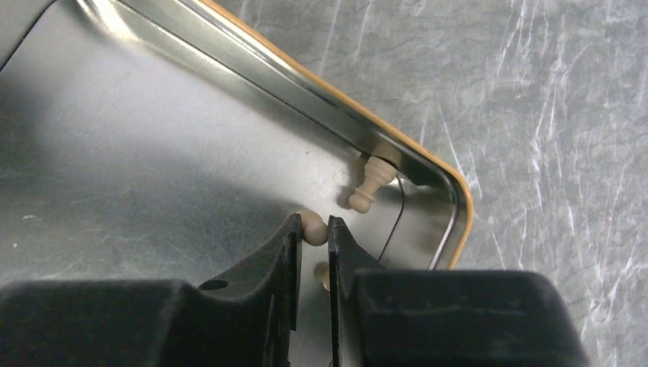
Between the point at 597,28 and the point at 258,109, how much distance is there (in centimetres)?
26.5

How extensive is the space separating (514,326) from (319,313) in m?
0.153

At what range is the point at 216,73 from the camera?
5.87 inches

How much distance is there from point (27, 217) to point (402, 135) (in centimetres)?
14.8

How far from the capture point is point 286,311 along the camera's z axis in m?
0.096

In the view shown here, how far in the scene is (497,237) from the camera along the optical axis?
21.8 centimetres

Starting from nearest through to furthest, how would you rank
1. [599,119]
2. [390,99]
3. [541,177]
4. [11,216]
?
[11,216] → [390,99] → [541,177] → [599,119]

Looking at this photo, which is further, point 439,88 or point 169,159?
point 439,88

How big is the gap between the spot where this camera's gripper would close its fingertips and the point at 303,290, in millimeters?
42

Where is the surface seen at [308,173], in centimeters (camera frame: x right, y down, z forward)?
(-1.1, -0.4, 16.7)

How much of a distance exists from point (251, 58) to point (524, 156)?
0.634ft

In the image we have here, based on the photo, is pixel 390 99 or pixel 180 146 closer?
pixel 180 146

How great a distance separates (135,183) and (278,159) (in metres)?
0.063

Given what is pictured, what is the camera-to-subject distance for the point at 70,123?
0.431 ft

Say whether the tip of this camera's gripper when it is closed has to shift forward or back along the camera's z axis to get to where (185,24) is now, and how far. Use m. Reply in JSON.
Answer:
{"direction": "back", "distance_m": 0.025}

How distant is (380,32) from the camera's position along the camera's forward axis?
0.601ft

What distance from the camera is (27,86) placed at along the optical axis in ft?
0.413

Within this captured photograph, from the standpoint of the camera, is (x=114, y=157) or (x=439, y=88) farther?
(x=439, y=88)

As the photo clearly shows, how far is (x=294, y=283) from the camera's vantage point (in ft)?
0.379

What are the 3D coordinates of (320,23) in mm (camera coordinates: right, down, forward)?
(-5, -82, 171)

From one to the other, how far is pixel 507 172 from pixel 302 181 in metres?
0.142

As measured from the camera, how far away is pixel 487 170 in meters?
0.214

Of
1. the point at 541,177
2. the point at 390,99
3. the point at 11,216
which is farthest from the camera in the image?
the point at 541,177

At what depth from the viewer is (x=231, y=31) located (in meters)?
0.107

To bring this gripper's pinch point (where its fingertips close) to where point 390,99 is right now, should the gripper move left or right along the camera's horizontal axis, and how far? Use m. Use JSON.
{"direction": "right", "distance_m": 0.040}

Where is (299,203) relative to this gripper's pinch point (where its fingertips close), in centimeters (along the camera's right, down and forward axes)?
(-0.9, -0.8, 1.7)

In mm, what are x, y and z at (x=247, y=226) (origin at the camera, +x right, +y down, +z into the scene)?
(-39, 21, 157)
